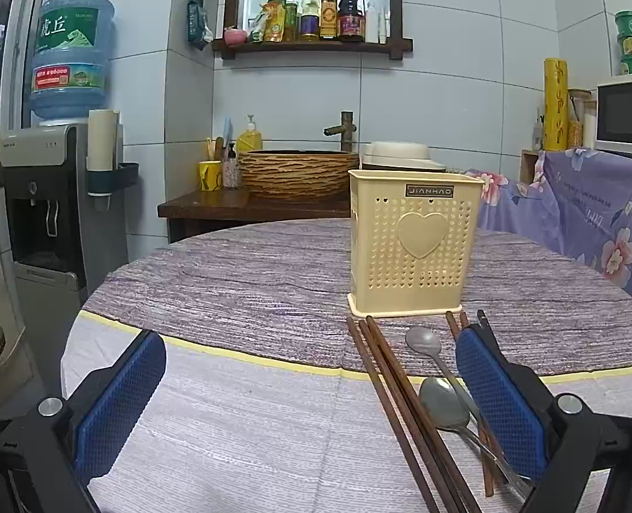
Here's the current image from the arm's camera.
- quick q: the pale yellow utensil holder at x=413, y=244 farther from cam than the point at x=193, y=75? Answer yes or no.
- No.
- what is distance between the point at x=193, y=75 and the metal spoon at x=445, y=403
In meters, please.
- Looks like 1.266 meters.
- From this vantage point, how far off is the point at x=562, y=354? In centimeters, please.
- Estimated at 29.3 centimeters.
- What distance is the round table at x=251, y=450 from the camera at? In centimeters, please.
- It's roughly 20.9 centimeters from the lens.
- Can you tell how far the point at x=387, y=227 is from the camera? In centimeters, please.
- It's about 36.0 centimeters away.
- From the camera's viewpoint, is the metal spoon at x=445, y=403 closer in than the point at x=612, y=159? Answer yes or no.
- Yes.
